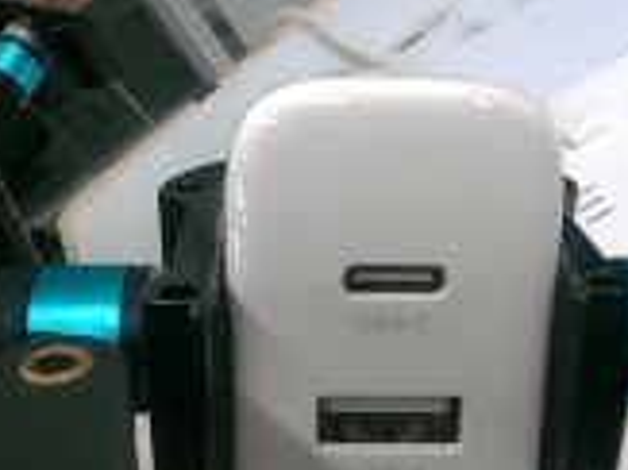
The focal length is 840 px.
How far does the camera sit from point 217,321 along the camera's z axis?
3.43 inches

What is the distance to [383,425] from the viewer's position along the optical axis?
0.302ft

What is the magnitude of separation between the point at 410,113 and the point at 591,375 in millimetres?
33

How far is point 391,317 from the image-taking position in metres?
0.090

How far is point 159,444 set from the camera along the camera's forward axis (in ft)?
0.291

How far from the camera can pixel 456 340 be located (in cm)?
9.0

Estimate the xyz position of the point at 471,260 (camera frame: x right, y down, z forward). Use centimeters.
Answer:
(1.7, 0.3, 8.9)

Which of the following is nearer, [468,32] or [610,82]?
[610,82]

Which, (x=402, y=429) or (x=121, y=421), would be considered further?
(x=402, y=429)

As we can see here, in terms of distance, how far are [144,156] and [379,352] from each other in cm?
50.2

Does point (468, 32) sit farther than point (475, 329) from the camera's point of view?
Yes

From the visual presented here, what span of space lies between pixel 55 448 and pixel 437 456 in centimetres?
4.5

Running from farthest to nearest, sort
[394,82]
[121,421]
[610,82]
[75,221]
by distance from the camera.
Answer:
[75,221] > [610,82] > [394,82] > [121,421]

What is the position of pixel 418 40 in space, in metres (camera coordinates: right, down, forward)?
(0.056, -0.105, 0.461)

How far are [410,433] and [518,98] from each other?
0.038 metres

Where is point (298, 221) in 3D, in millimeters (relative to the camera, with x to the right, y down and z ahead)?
(-2, -1, 88)

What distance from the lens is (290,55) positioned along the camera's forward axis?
551mm

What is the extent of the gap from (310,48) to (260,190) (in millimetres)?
466

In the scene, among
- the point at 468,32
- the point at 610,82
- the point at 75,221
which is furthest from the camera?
the point at 75,221

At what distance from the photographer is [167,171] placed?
52.8 centimetres

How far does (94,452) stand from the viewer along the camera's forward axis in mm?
63

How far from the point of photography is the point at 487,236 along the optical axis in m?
0.088

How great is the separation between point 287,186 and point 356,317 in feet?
0.052
